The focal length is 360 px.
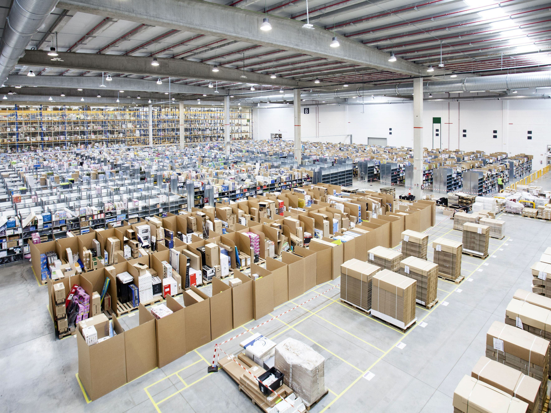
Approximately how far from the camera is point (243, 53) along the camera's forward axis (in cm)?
1413

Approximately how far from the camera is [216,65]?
16.2 meters

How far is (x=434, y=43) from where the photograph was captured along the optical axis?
485 inches

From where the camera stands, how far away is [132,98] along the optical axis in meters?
34.9

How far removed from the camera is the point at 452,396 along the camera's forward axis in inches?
215

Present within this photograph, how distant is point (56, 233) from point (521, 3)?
13.9 metres

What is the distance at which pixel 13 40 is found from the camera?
6.88 meters

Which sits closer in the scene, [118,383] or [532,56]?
[118,383]

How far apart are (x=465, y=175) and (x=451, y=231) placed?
24.5ft

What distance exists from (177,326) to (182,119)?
1224 inches

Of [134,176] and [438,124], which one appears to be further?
[438,124]

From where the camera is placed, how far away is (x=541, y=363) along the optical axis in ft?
17.1

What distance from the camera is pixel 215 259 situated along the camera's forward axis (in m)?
9.09

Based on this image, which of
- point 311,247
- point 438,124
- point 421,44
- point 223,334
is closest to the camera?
point 223,334

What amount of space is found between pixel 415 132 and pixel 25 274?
56.4 ft

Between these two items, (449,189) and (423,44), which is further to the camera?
(449,189)

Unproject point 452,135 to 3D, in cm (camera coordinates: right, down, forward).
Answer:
(1672, -674, 3440)

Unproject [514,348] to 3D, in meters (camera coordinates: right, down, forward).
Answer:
(3.53, 2.11, 5.40)

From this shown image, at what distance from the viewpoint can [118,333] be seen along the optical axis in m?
5.88

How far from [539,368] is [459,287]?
3.81 m

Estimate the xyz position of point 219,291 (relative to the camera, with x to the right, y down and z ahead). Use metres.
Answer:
(-1.12, 1.69, 7.09)

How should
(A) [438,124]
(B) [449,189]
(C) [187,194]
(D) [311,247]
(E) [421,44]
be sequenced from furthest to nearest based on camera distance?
(A) [438,124], (B) [449,189], (C) [187,194], (E) [421,44], (D) [311,247]

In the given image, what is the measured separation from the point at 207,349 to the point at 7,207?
1078cm
